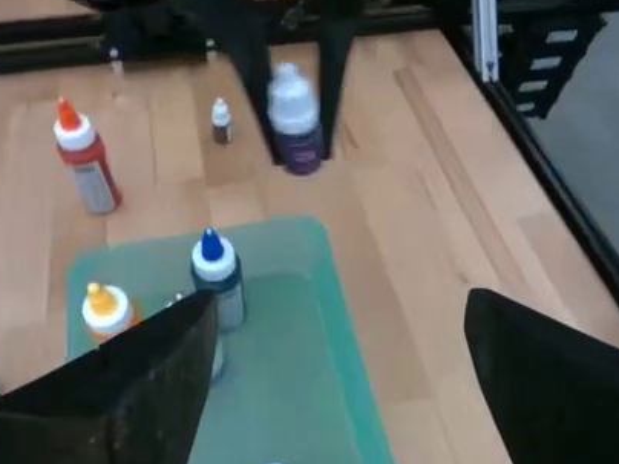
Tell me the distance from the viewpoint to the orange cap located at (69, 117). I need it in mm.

376mm

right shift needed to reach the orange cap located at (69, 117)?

nope

